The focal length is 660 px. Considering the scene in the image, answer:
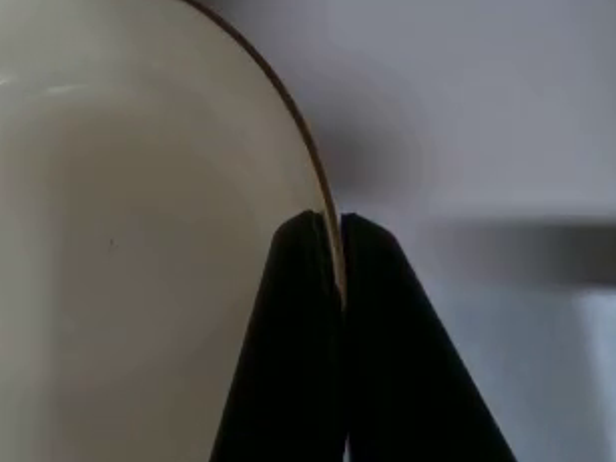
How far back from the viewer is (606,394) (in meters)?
0.607

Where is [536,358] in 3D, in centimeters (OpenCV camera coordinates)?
(21.5, 12.1, 62.2)

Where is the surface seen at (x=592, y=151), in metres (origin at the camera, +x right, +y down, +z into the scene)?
(0.105, -0.029, 0.247)

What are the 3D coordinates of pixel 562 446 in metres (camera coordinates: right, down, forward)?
(0.234, 0.199, 0.605)

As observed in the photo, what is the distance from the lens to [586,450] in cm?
60.1

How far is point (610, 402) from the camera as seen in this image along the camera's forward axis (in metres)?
0.605

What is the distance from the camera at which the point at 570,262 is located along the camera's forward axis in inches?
20.18

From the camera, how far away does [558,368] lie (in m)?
0.618

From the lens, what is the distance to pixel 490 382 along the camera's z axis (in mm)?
624

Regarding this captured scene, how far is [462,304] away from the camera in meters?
0.644

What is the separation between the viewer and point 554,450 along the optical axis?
0.605 meters

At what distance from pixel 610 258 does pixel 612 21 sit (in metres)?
0.299

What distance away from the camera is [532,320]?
0.629 meters
